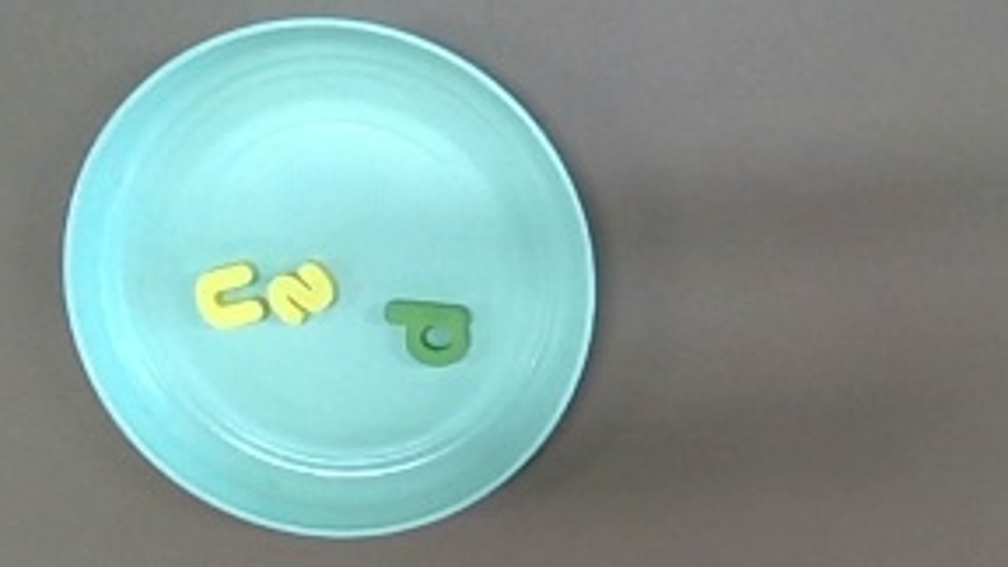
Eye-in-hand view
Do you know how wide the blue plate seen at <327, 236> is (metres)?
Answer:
0.199 m
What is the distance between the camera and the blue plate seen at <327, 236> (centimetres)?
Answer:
52.3 cm
